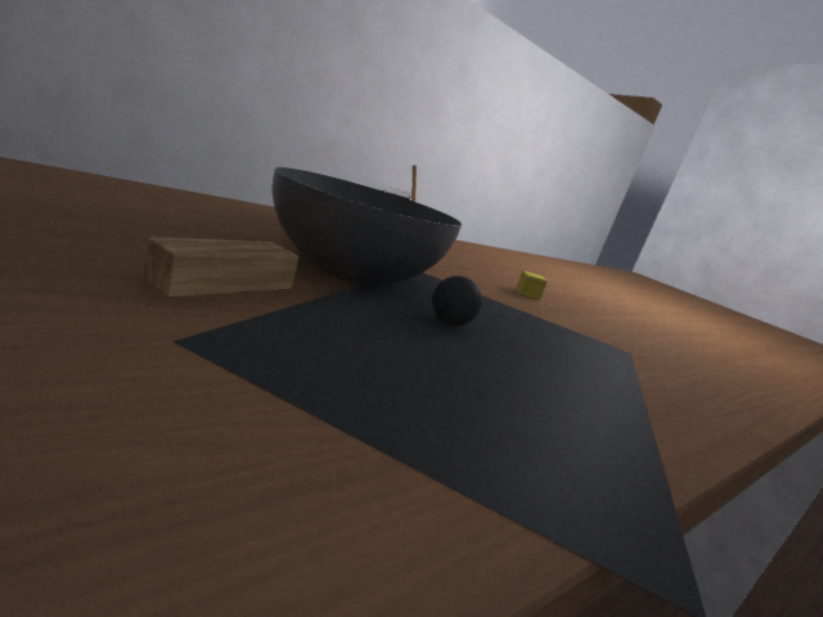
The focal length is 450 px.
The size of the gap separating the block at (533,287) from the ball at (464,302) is 19.3cm.
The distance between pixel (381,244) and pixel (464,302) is 7.6cm.
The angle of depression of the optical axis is 17°.
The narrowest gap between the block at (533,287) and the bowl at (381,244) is 14.5cm.
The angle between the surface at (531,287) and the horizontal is 90°.
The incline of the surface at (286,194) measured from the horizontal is 82°.
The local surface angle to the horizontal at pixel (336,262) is 43°.
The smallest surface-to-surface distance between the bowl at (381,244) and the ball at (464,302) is 2.3cm.
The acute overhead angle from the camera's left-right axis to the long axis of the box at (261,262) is 54°.
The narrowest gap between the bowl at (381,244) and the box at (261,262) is 2.4cm.
